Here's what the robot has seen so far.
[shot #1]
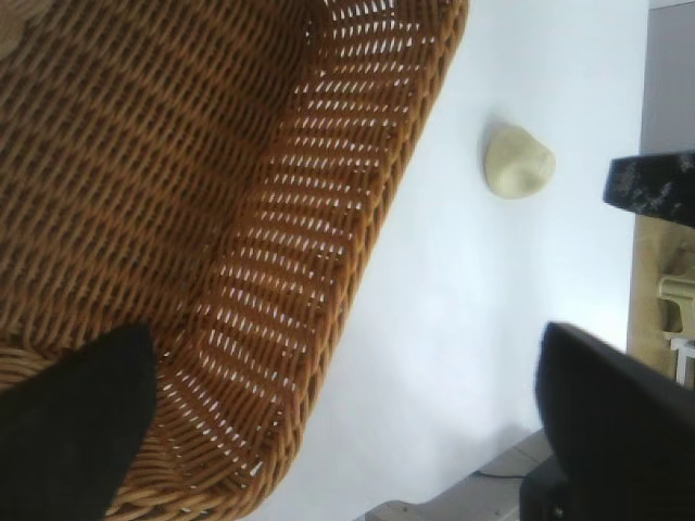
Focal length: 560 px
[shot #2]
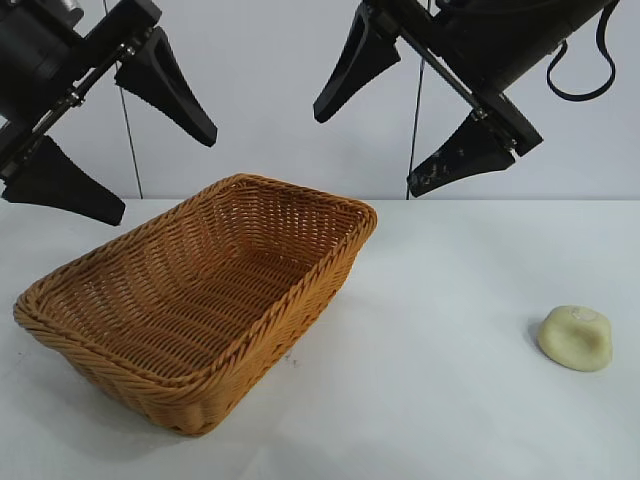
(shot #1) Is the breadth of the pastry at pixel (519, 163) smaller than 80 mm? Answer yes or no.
yes
